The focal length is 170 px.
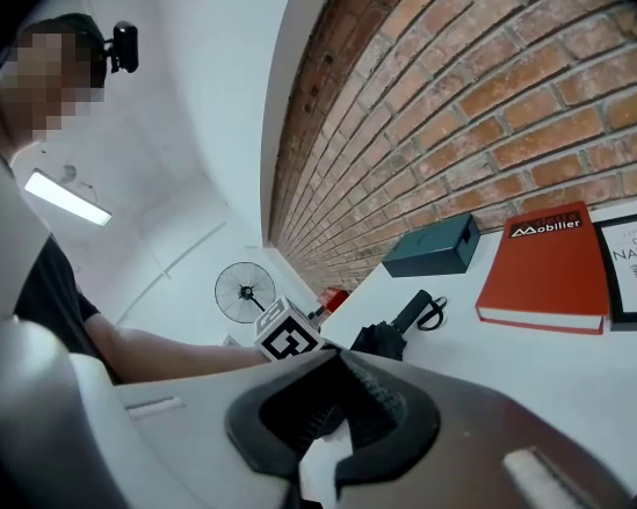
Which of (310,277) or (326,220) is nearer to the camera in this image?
(326,220)

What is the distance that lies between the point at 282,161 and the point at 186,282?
2587 millimetres

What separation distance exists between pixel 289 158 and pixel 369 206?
0.50 metres

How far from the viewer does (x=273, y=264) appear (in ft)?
9.15

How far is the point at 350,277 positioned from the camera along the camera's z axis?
3.958 ft

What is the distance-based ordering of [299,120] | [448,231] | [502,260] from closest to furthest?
[502,260] < [448,231] < [299,120]

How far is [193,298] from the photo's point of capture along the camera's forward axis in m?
2.43

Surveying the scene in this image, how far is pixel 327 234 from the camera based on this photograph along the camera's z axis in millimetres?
1051

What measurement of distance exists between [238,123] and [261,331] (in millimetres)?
882

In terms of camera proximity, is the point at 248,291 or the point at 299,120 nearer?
the point at 299,120

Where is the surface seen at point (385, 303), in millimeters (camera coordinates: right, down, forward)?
(178, 130, 431)

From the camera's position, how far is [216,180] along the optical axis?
2.16m

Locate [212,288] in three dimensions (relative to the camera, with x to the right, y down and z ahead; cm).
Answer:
(-165.8, 50.0, 253.1)

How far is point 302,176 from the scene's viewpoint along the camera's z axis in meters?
0.86

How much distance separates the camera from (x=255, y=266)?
227.3cm

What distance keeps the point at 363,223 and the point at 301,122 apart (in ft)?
1.57

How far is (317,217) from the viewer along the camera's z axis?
1018 mm

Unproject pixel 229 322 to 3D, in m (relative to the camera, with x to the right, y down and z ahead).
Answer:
(-1.427, 1.050, 2.518)

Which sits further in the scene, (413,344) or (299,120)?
(299,120)

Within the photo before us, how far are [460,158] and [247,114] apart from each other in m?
0.73

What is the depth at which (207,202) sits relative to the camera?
8.666ft

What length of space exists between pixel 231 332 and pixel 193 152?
2793 millimetres

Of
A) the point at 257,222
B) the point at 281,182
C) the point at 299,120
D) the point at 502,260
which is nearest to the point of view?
the point at 502,260
